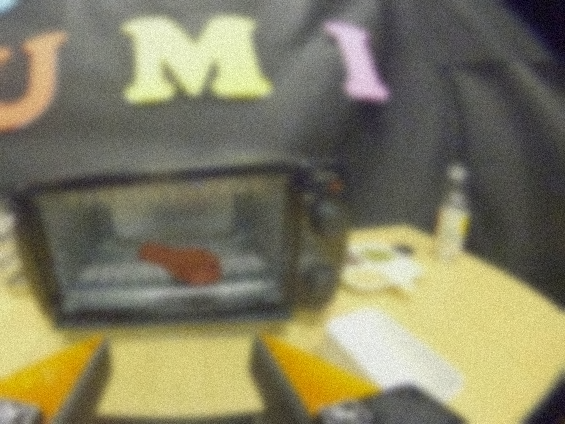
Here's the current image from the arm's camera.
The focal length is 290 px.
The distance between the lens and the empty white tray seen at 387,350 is 24.8 cm.
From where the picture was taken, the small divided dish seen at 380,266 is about 47.8 cm away.
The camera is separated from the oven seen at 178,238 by 45.5 cm.
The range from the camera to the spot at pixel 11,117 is 41.9 cm.
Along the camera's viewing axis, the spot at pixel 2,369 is 13.9 cm out.
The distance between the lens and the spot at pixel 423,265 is 49.9 cm.
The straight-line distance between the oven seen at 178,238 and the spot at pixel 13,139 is 51.0 cm.
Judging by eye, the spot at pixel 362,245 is 58.5 cm from the camera.
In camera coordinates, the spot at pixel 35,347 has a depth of 19.2 cm.
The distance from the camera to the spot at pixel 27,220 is 19.5 cm.
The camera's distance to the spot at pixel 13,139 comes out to 43.4 cm.
